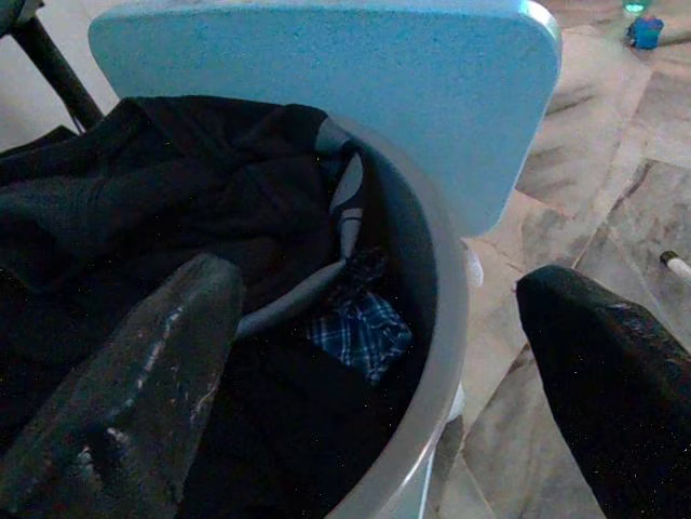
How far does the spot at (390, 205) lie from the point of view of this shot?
10.6 inches
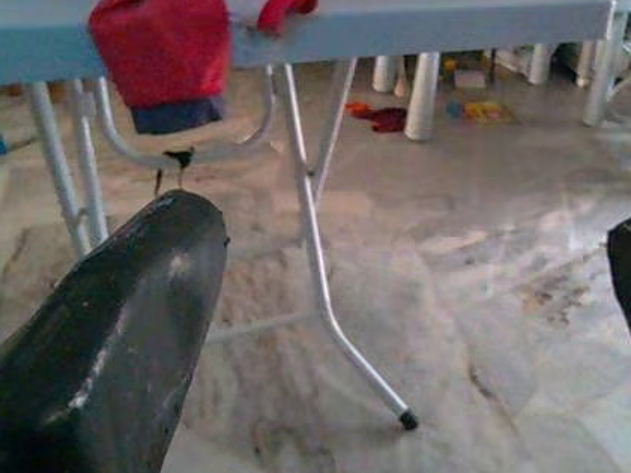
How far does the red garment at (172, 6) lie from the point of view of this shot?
17.9 inches
